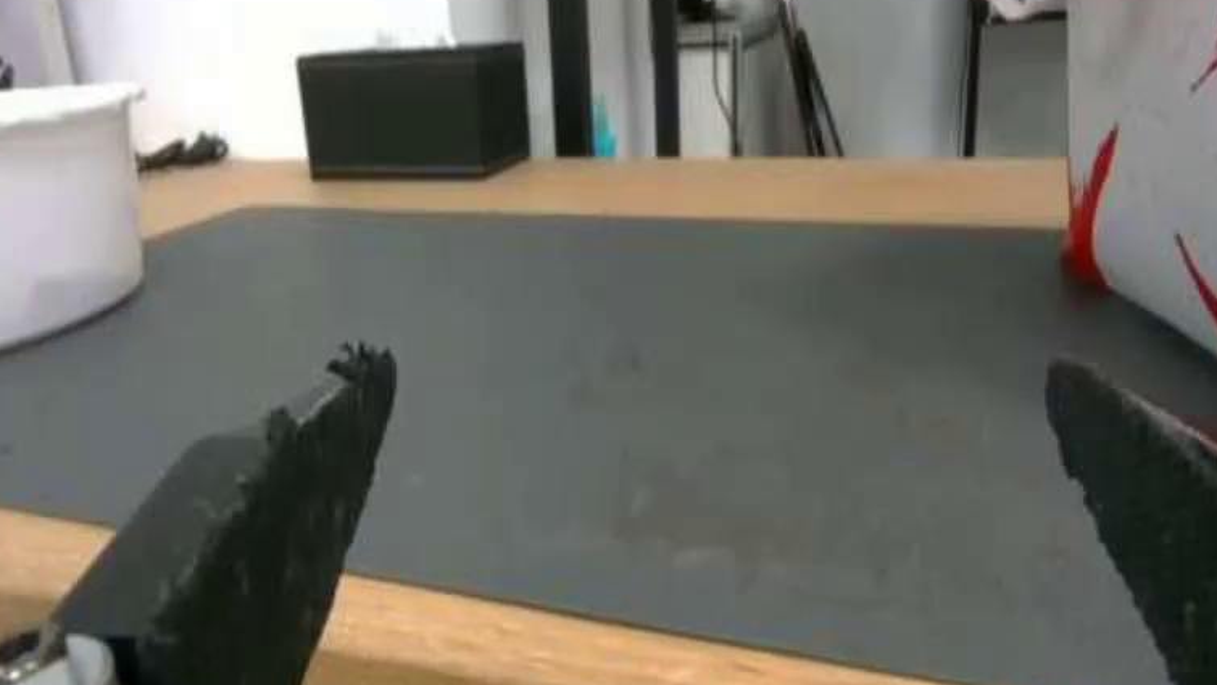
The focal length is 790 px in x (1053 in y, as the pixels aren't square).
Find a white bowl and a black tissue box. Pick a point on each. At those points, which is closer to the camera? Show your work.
White bowl: at (10, 187), depth: about 40.6 cm
Black tissue box: at (386, 112), depth: about 78.9 cm
Depths: 40.6 < 78.9
Answer: white bowl
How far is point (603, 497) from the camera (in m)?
0.29
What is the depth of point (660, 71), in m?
1.50
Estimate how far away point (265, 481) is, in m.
0.09
